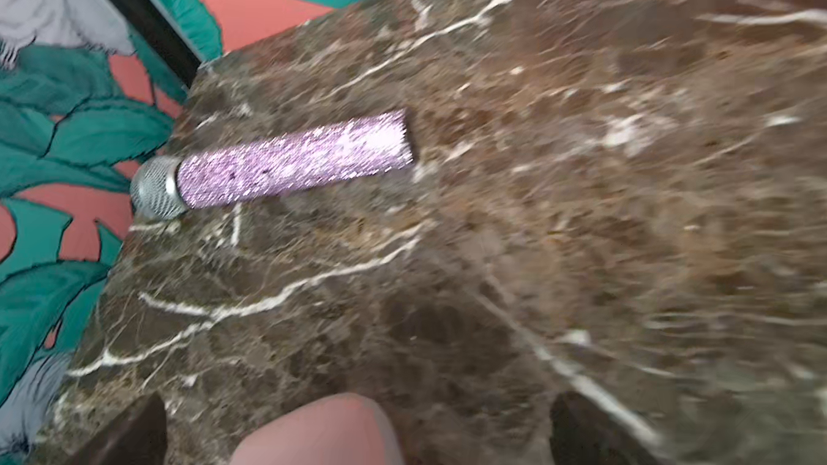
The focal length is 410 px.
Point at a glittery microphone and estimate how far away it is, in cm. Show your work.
Pixel: (293, 159)
Endpoints: (266, 140), (276, 194)
Size in the image = √((276 - 266)² + (194 - 140)²) = 55 px
Actual size ≈ 3.8 cm
Distance from the camera = focal length · actual size / size in the image = 410 · 3.8 / 55 = 28.3 cm
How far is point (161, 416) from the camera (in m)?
0.095
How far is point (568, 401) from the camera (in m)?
0.090
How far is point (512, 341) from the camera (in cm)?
19.5
